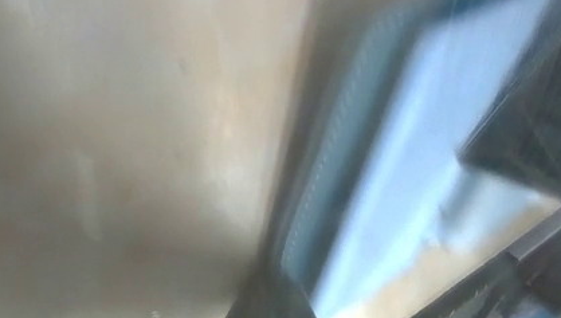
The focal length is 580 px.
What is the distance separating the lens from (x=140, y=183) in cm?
9.5

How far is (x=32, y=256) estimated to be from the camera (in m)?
0.09

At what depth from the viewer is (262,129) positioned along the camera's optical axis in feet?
0.36

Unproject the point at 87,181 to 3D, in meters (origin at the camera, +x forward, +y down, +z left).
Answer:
(0.088, 0.004, 0.029)

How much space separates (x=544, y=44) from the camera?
0.17m

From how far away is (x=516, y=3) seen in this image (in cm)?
14.8

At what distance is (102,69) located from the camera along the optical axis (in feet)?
0.26

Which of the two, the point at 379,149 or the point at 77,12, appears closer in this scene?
the point at 77,12

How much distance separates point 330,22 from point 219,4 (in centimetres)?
2.6

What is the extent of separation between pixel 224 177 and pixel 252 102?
0.02 meters

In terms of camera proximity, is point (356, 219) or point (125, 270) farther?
point (356, 219)

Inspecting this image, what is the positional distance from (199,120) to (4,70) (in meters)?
0.03

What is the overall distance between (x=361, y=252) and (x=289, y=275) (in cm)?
3.5

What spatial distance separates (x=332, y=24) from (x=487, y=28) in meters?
0.06

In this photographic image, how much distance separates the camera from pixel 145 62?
83 millimetres

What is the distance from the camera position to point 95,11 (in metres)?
0.07

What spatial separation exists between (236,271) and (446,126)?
7.2 cm

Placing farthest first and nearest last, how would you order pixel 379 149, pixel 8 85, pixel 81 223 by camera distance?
pixel 379 149, pixel 81 223, pixel 8 85

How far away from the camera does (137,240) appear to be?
0.10 meters

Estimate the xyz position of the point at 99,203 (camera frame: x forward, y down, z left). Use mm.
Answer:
(92, 7, 29)

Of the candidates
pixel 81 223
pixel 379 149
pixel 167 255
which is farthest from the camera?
pixel 379 149

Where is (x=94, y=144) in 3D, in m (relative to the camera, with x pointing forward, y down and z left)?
(0.084, -0.002, 0.027)

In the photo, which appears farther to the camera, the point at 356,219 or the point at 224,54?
the point at 356,219
